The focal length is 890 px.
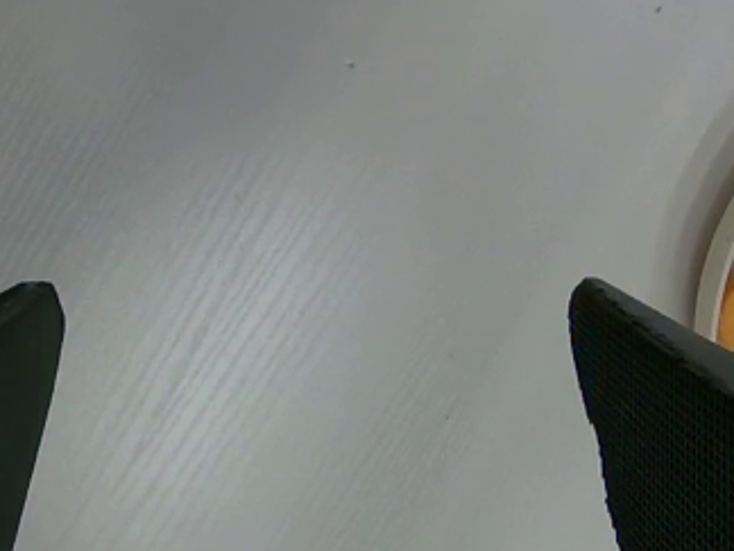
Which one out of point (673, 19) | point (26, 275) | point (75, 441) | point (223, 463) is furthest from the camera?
point (673, 19)

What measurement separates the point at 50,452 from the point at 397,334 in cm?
12.8

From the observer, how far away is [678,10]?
0.35 m

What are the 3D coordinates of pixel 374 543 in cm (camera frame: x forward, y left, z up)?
(35.8, -0.2, -10.4)

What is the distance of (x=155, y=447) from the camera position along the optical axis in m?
0.30

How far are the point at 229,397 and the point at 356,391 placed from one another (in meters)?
0.05

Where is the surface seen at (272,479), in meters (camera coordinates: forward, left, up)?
(0.329, 0.035, -0.074)

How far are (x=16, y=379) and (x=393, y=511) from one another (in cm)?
24.8

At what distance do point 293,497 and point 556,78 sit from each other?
18.4cm

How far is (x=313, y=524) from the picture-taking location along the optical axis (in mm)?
343

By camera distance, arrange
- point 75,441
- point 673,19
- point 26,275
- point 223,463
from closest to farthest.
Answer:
1. point 26,275
2. point 75,441
3. point 223,463
4. point 673,19

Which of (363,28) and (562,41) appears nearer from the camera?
(363,28)

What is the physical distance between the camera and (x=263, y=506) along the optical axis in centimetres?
33.0

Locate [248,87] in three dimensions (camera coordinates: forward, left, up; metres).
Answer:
(0.279, 0.038, 0.060)

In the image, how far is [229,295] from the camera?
0.30 m

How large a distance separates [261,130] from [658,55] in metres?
0.17

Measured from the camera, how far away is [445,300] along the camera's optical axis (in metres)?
0.34

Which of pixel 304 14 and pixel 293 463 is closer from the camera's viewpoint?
pixel 304 14

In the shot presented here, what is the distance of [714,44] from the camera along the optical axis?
0.36 metres

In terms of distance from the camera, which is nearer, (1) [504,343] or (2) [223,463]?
(2) [223,463]

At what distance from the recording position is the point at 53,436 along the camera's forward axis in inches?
11.25

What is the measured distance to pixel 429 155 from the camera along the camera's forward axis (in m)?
0.32

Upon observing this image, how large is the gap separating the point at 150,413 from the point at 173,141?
9.3cm
